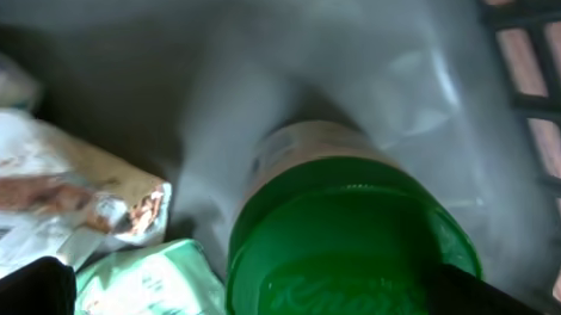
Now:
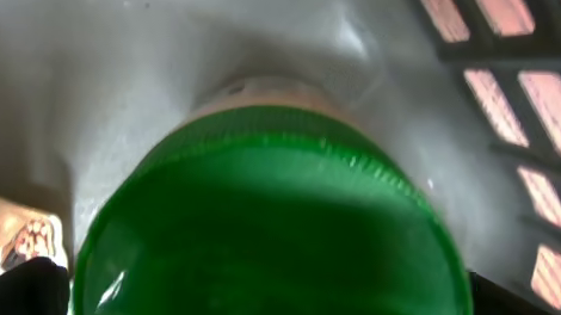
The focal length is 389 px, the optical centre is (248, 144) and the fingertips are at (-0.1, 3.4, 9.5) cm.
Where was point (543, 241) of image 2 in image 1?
out of view
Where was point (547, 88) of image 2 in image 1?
out of view
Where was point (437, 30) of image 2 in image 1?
[515, 83]
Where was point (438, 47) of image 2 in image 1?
[512, 97]
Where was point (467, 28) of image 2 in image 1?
[546, 90]
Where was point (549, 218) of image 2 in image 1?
out of view
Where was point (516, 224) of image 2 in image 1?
[546, 244]
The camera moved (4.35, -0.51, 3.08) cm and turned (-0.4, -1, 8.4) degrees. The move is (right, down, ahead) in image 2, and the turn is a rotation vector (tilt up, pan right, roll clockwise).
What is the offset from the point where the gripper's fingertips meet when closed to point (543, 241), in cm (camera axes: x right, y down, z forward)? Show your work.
In image 1: out of view, so can't triangulate
Estimated depth ≈ 12.1 cm
Right of the camera = (x - centre x) × depth / focal length = (543 - 248) × 12.1 / 389 = 9.2 cm
Down from the camera = (y - centre y) × depth / focal length = (241 - 144) × 12.1 / 389 = 3.0 cm
Offset = (right, down, depth) - fingertips = (9.2, 3.0, 12.1) - (-0.1, 3.4, 9.5) = (9.3, -0.4, 2.6) cm
If I closed now, would that point be between the fingertips? no
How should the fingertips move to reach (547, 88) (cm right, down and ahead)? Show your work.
In image 1: out of view, so can't triangulate
Estimated depth ≈ 8.6 cm
Right of the camera = (x - centre x) × depth / focal length = (547 - 248) × 8.6 / 389 = 6.6 cm
Down from the camera = (y - centre y) × depth / focal length = (88 - 144) × 8.6 / 389 = -1.2 cm
Offset = (right, down, depth) - fingertips = (6.6, -1.2, 8.6) - (-0.1, 3.4, 9.5) = (6.7, -4.6, -0.9) cm
If I closed now, would that point be between the fingertips? no
